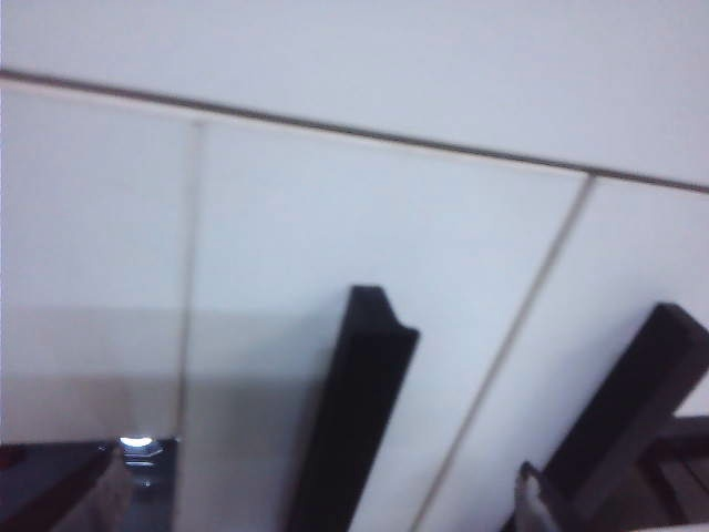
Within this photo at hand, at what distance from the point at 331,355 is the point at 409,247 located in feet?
0.09

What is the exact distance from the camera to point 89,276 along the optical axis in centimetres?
8.1

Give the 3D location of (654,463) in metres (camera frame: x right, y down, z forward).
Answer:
(0.096, 0.065, 0.166)

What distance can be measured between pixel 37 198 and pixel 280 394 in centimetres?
5.7

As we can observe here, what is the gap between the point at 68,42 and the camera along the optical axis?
0.06 meters

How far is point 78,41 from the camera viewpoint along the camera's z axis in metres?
0.06

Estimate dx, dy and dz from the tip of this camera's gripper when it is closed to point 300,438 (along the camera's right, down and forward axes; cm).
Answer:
(-0.5, 0.0, 1.8)

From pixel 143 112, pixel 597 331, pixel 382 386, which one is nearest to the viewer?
pixel 143 112

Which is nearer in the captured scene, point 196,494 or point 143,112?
point 143,112

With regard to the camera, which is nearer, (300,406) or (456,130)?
(456,130)

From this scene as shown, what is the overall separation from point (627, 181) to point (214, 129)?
0.242ft

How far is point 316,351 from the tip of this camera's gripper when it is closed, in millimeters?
22

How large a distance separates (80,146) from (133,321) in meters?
0.03

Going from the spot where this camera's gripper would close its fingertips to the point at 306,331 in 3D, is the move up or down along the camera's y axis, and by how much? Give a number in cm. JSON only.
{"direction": "up", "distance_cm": 2.5}

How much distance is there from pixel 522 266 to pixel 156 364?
7.3cm

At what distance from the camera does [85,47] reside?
0.06m

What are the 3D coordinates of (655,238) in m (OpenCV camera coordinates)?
(0.060, -0.006, 0.104)

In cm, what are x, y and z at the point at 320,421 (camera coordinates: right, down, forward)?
(-0.9, 3.1, 10.2)

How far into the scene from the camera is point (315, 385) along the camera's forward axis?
10.5 cm

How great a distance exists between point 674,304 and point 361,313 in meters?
0.08

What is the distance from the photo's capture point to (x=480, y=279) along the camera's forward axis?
10.0cm

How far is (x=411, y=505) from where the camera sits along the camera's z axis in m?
0.14

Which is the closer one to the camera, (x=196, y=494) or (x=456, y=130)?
(x=456, y=130)

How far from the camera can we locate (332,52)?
0.07 m

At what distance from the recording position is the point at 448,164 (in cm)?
8.4

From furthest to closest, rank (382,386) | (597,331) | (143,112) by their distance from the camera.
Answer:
(597,331) > (382,386) > (143,112)

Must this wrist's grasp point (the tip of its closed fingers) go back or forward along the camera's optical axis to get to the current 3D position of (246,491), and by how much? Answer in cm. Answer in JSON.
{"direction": "forward", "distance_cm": 2.5}
